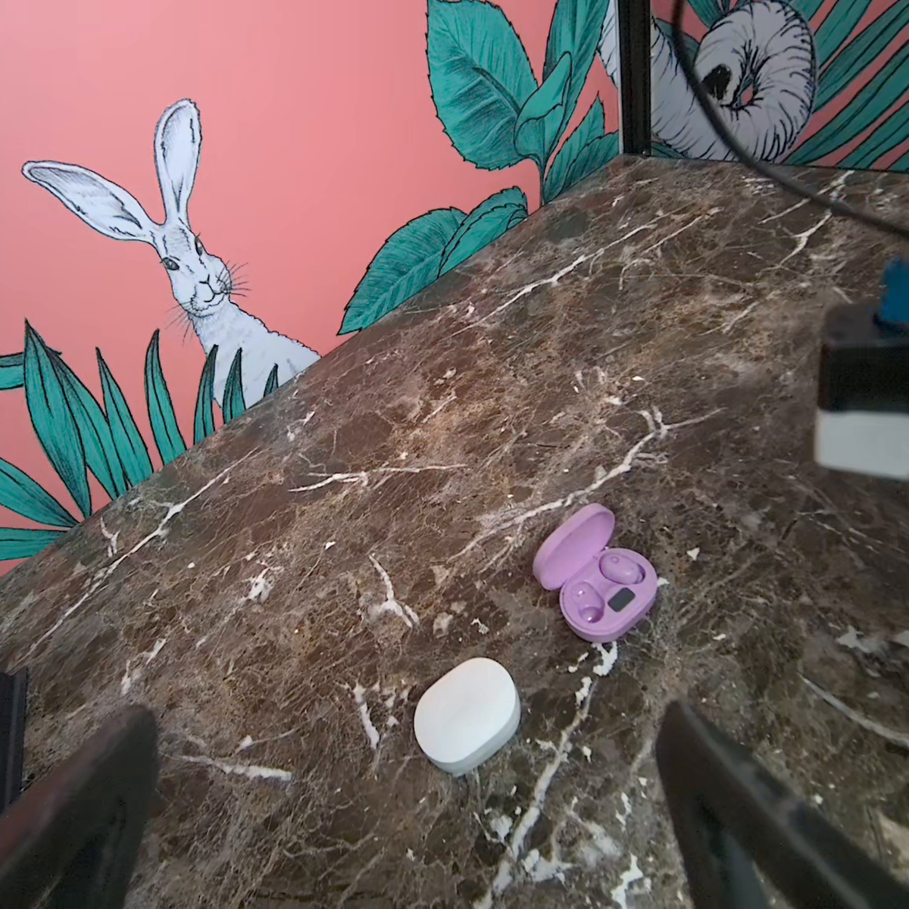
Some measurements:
From where this photo was taken, how far away is the closed white case at (466, 716) (centimetres)? A rough figure will do.

27 cm.

For a two-finger grasp, how wide is the closed white case at (466, 716) (centimetres)? A rough figure will do.

6 cm.

Need depth of the open lilac charging case at (595, 578) from the camera. Give it in centimetres. A rough figure will do.

31 cm.

